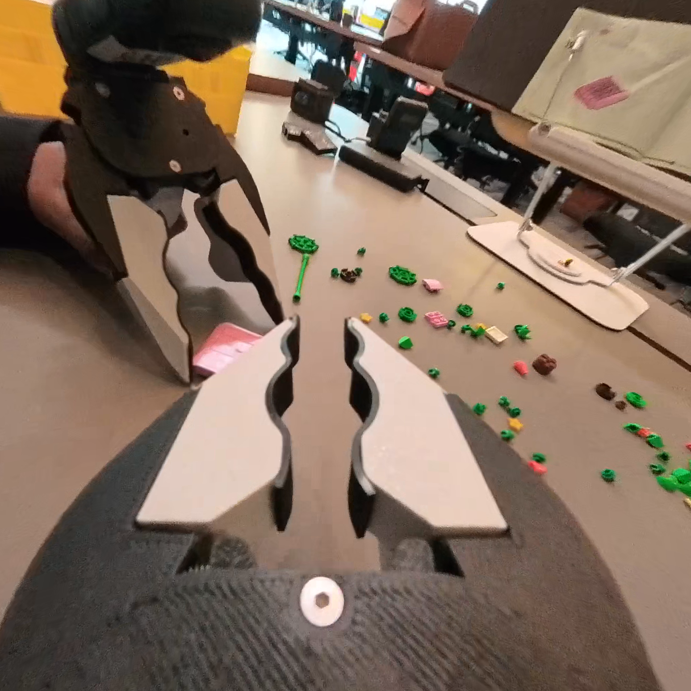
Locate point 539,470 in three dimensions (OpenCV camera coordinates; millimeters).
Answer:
(120, 79, 235)

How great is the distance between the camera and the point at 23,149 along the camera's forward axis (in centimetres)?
20.3

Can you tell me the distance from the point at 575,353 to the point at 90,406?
1.322ft

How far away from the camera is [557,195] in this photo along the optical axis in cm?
190.3

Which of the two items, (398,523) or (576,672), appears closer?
(576,672)

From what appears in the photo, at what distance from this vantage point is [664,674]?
174 millimetres

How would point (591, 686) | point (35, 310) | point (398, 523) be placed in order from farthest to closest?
point (35, 310)
point (398, 523)
point (591, 686)

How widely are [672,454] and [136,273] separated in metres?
0.399

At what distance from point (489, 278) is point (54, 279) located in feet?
1.366

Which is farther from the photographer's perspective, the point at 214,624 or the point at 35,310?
the point at 35,310

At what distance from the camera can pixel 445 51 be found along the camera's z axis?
6.845ft

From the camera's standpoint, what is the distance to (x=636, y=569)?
0.211 metres

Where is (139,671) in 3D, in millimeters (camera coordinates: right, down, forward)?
(-25, 39, 41)

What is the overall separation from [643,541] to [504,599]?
24.3cm

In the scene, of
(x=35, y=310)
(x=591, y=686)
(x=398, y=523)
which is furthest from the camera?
(x=35, y=310)

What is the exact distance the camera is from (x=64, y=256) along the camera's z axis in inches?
9.61

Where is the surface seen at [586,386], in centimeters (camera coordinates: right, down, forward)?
(20.9, 3.6, 33.2)

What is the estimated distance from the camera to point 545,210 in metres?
1.943

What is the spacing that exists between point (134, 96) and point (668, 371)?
51.7cm

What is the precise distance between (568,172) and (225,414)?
2.227 m

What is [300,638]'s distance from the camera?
0.045 m

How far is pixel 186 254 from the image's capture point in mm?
291
